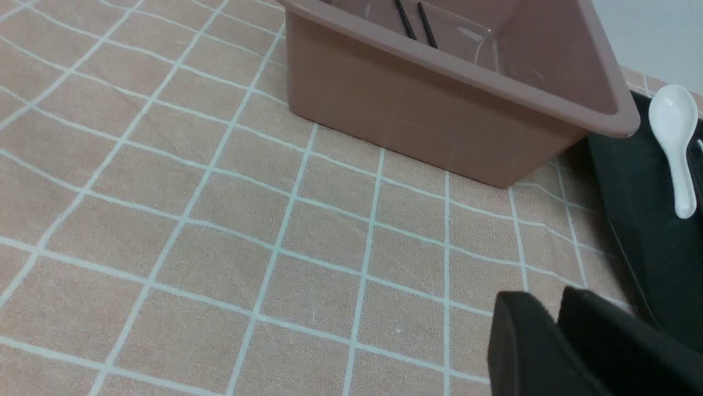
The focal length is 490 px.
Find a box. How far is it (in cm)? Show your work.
Pixel: (418, 104)
Edges: (288, 93), (630, 93)
Apparent size = 630 − 288 = 342 px
Actual size ≈ 20.4 cm
Distance = focal length × actual size ÷ apparent size = 490 × 20.4 ÷ 342 = 29.2 cm
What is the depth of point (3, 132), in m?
0.239
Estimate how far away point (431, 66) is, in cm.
24.8
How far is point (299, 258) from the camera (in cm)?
24.8
